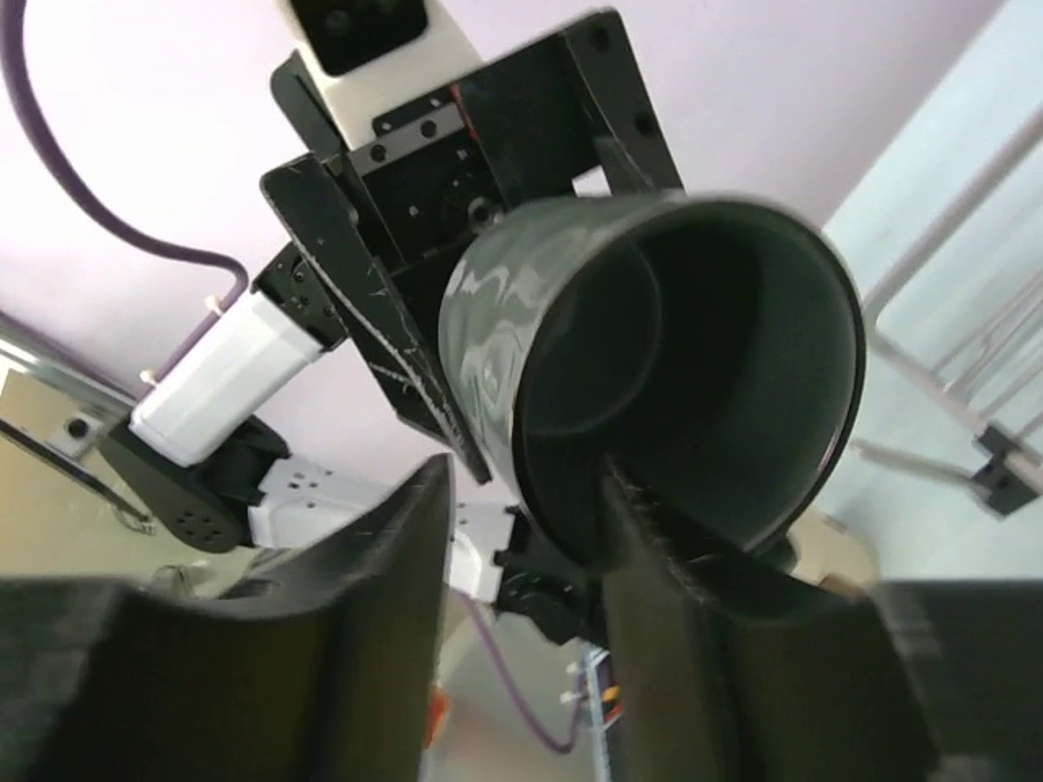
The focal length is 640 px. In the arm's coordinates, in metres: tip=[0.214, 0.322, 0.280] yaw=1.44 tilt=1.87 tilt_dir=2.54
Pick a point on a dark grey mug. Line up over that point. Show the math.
Dark grey mug: pixel (668, 333)
Spot straight below the gripper: (523, 467)
Offset right in the image ≈ 0.040 m
Offset up in the image ≈ 0.053 m
Image right, in the arm's axes = (cos(yaw), sin(yaw)) = (cos(1.44), sin(1.44)) = (0.130, 0.991)
Image up, in the arm's axes = (-sin(yaw), cos(yaw)) = (-0.991, 0.130)
Move = offset right × image right + offset up × image up = 0.040 × (0.130, 0.991) + 0.053 × (-0.991, 0.130) = (-0.047, 0.047) m
Target = tip + move = (0.214, 0.322) + (-0.047, 0.047) = (0.167, 0.369) m
Length of the move = √((-0.047)² + 0.047²) = 0.066 m
Lined up before the move (within 0.02 m)? 0.066 ≥ 0.02, so no
